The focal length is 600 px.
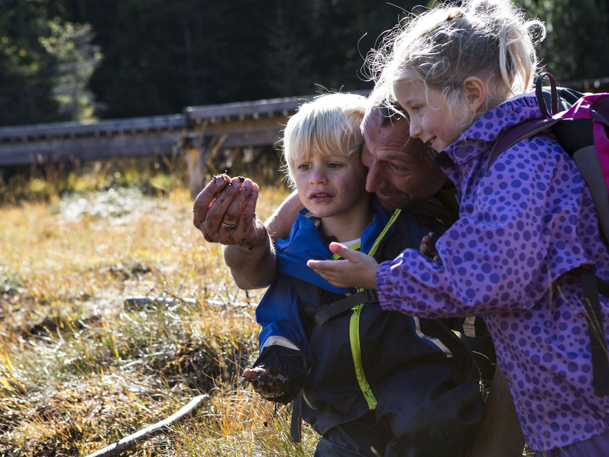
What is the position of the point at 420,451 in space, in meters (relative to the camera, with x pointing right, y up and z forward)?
(0.35, -0.67, 1.80)

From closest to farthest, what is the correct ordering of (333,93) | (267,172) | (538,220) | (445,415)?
(538,220), (445,415), (333,93), (267,172)

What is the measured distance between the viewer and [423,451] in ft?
5.91

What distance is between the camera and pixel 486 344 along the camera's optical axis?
2158mm

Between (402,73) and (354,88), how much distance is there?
957 inches

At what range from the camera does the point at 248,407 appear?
2.44 meters

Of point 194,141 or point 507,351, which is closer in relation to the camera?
point 507,351

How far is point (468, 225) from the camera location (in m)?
1.43

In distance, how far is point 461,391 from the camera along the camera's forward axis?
184 centimetres

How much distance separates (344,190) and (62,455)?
166 cm

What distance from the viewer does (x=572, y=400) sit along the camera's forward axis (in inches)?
57.2

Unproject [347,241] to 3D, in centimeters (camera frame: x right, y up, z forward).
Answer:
(16, -5, 216)

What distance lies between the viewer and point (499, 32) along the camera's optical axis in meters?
1.65

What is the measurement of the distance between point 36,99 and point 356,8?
14970 millimetres

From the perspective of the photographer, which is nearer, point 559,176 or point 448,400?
point 559,176

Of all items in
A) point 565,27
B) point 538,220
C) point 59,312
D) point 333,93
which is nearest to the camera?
point 538,220

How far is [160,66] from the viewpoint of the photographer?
30.8 metres

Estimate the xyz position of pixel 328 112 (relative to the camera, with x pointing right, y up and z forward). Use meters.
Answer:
(0.09, 0.41, 2.12)

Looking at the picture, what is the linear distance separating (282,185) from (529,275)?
4.35m

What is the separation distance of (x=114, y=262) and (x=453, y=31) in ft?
12.1

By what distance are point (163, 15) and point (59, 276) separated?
98.4 ft

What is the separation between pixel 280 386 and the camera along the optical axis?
1.87 metres

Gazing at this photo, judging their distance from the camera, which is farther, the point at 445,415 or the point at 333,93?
the point at 333,93
